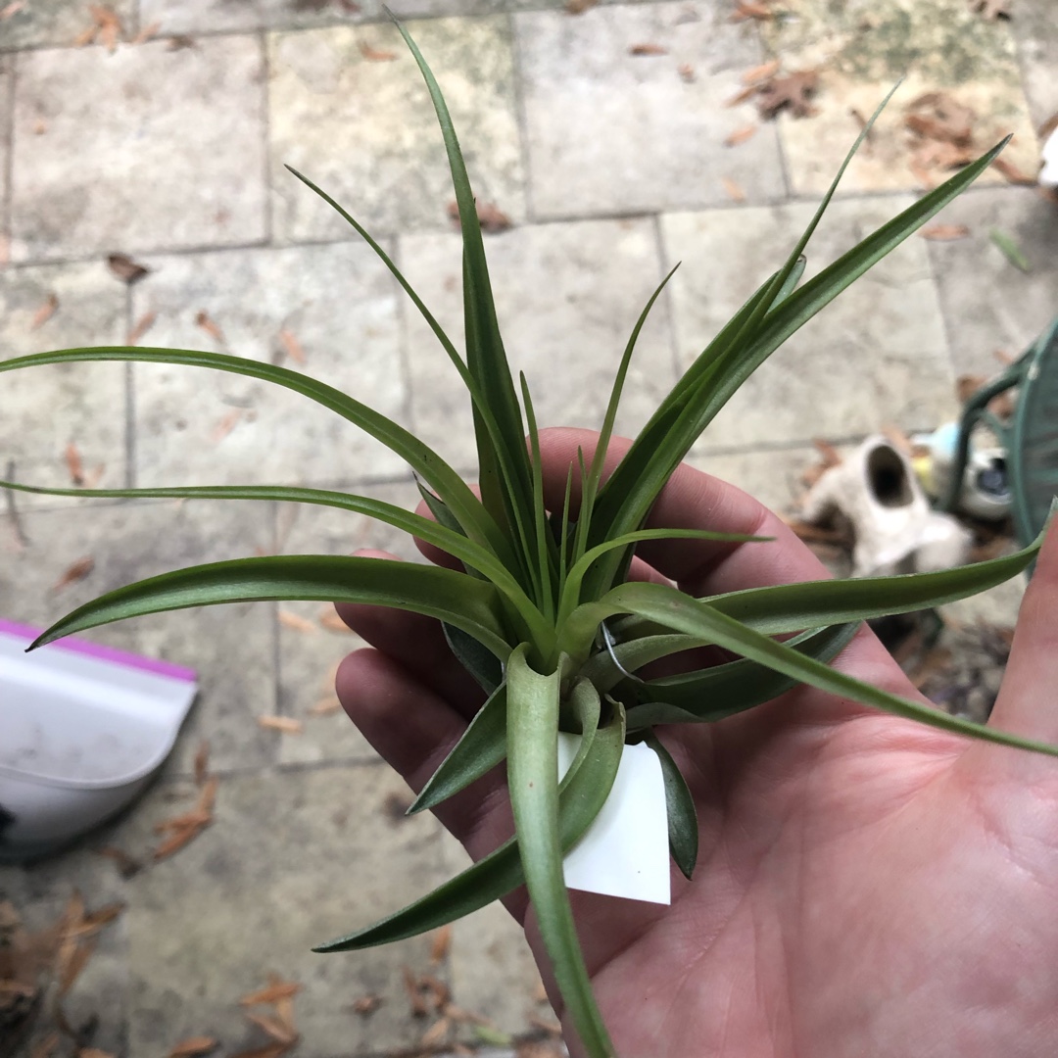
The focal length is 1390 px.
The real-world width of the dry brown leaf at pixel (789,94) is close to 0.05 m.
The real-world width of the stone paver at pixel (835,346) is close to 0.32 m.
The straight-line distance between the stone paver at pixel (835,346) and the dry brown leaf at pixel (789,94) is 0.32 m.
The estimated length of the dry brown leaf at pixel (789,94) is 0.07 m.
